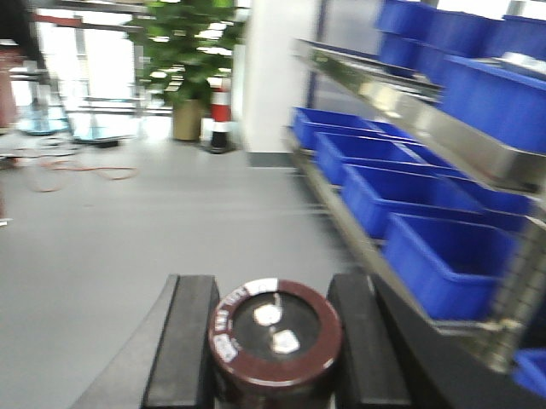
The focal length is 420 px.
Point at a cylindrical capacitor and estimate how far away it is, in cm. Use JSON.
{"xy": [275, 330], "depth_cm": 10.0}
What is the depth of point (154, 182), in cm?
271.2
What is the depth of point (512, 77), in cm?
98.0
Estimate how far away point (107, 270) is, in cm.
183.2
